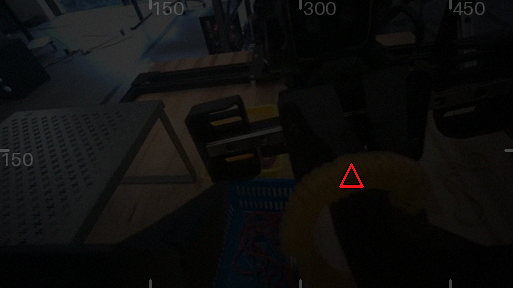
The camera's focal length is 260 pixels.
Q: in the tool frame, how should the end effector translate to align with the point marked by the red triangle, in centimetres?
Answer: 1.8 cm to the right / 2.1 cm up.
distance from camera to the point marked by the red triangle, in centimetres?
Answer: ~7.7 cm.
